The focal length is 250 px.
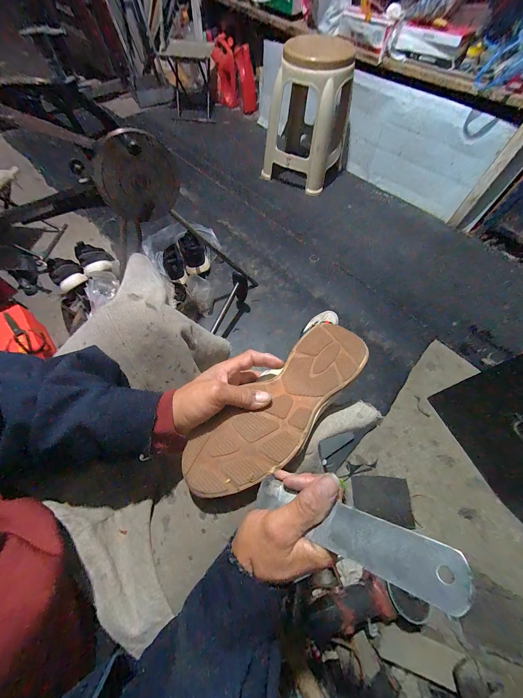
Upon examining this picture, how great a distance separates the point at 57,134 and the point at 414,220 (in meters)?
1.23

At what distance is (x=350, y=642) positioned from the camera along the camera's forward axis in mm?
498

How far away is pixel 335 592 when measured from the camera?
0.51 meters

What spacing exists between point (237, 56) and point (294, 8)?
1.073ft

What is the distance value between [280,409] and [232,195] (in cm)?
110.6

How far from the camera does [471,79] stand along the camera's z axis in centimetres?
77.6

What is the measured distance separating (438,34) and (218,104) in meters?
1.00

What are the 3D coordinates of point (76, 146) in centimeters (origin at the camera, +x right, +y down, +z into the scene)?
(-30.5, -33.5, 41.2)

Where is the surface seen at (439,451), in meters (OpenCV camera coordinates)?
(0.495, 0.283, 0.693)

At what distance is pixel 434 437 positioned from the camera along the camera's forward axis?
28.03 inches

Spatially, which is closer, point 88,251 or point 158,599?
point 158,599

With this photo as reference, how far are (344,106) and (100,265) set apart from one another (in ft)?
3.49

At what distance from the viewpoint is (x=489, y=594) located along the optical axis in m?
0.55

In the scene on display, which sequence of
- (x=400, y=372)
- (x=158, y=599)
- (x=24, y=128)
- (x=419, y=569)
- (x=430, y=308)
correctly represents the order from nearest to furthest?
(x=419, y=569), (x=158, y=599), (x=24, y=128), (x=400, y=372), (x=430, y=308)

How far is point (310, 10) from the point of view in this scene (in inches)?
37.29

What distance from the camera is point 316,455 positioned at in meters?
0.28

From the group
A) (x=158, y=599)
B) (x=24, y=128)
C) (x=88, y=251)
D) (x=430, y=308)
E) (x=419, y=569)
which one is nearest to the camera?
(x=419, y=569)

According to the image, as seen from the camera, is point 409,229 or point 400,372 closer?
point 400,372

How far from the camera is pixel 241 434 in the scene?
26.7 cm

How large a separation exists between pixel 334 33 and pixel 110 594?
1.64 meters

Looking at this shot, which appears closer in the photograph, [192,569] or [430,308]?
[192,569]

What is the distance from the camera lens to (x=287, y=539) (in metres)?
0.20

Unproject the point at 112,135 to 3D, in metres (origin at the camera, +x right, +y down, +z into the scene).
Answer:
(-0.253, -0.361, 0.422)
